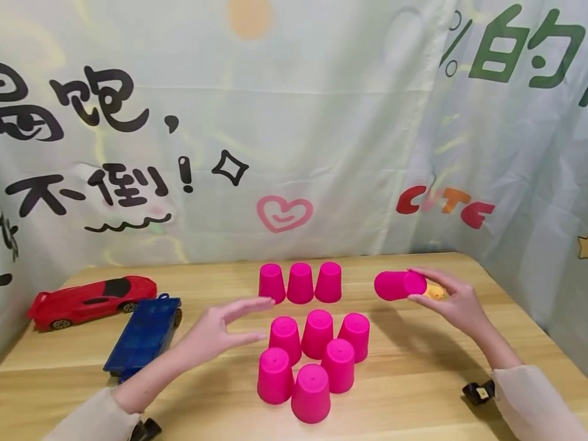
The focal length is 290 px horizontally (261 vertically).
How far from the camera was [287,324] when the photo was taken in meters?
0.468

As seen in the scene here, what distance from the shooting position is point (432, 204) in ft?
2.247

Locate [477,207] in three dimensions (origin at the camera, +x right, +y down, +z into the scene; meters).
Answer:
(0.430, -0.034, 0.653)

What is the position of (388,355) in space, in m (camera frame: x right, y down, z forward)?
(0.165, 0.263, 0.497)

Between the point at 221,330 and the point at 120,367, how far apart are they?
211 mm

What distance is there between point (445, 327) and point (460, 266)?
20.2 cm

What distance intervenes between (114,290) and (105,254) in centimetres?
14.5

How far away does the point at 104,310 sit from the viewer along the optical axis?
1.905ft

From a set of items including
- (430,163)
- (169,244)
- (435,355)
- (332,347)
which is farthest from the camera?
(169,244)

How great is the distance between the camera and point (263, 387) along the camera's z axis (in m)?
0.430

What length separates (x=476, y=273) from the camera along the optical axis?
66.5cm

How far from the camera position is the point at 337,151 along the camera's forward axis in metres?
0.549

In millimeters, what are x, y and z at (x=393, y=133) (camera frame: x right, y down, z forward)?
(193, -187, 546)

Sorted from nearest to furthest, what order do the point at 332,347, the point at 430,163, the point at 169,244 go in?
the point at 332,347, the point at 430,163, the point at 169,244

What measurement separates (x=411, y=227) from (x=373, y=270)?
0.153 meters

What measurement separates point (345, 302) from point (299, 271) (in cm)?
12.7

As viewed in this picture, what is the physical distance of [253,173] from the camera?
0.571 metres

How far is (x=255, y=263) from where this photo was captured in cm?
74.3

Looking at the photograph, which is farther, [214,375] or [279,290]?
[279,290]

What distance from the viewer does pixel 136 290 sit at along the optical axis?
1.995ft

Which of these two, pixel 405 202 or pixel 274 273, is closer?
pixel 274 273

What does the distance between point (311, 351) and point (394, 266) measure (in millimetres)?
329

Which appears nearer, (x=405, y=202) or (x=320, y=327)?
(x=320, y=327)
